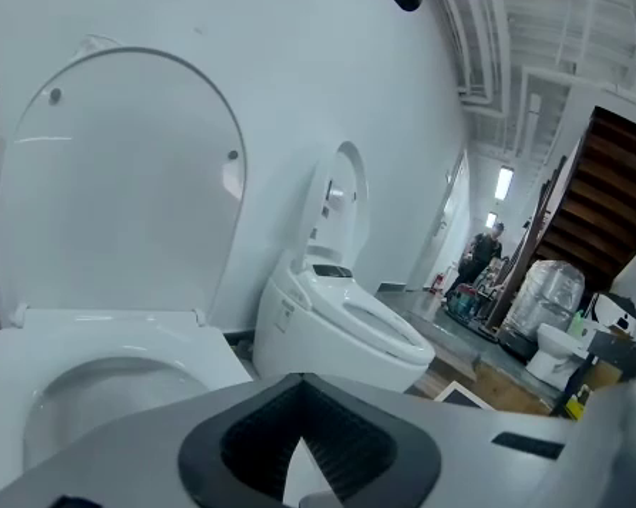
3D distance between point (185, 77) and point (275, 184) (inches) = 20.7
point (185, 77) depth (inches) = 9.2
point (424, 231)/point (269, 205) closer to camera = point (269, 205)
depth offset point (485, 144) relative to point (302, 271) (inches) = 71.3
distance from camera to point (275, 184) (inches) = 29.8
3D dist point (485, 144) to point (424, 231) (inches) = 72.3
